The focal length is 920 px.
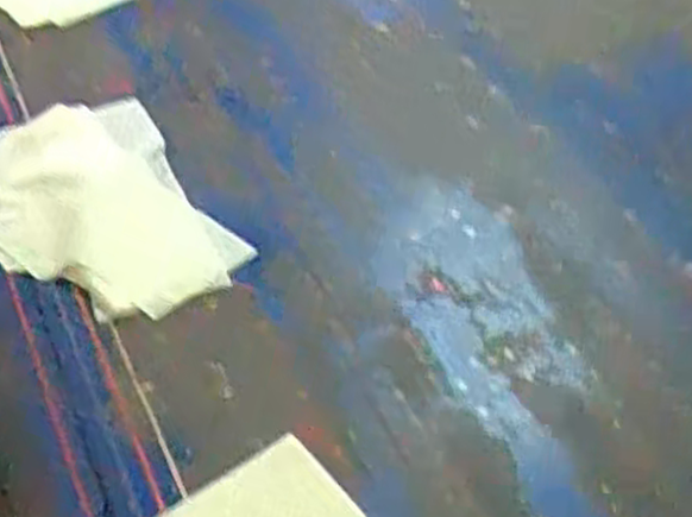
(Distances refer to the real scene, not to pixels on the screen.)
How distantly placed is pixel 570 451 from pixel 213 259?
34.2 cm

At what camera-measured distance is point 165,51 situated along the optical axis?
3.642ft

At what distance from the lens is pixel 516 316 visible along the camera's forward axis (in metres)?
0.752

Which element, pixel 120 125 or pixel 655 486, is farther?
pixel 120 125

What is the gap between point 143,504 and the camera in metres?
0.627

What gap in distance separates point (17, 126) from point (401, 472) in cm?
57.0

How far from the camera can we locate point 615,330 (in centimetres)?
96.0

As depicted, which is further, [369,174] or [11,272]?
[369,174]

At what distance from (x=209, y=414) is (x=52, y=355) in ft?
0.485

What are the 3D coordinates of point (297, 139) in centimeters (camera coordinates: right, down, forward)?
(-5.4, -13.3, 103.0)

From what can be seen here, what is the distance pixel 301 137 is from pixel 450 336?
0.373 meters

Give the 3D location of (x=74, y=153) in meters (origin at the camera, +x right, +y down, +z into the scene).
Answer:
(-0.269, -0.104, 0.921)

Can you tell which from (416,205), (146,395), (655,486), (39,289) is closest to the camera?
(655,486)

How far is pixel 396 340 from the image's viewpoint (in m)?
0.752

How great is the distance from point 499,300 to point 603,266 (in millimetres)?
218

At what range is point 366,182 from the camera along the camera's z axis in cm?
96.6

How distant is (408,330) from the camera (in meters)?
0.757

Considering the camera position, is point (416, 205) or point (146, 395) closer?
point (146, 395)

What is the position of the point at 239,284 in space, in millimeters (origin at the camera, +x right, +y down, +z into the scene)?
(-90, 22, 781)

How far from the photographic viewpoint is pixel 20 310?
0.771 metres

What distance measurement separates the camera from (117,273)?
2.553ft

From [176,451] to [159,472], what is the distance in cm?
1.9

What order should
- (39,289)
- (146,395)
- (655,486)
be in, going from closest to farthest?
(655,486) < (146,395) < (39,289)
